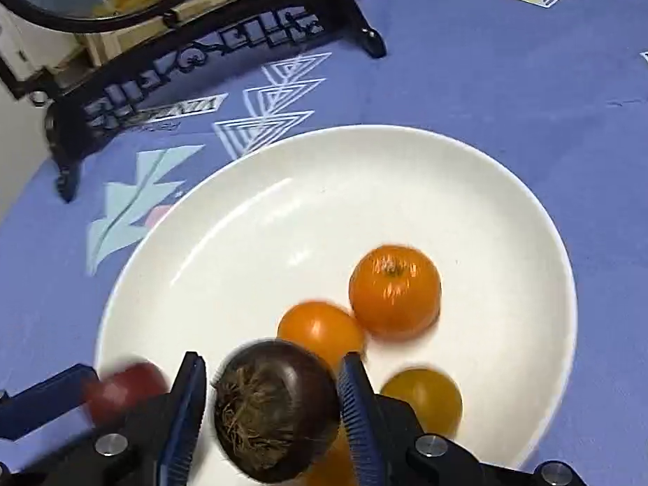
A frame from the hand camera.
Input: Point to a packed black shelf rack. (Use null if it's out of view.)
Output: null
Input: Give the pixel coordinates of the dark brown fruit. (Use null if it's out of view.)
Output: 275,412
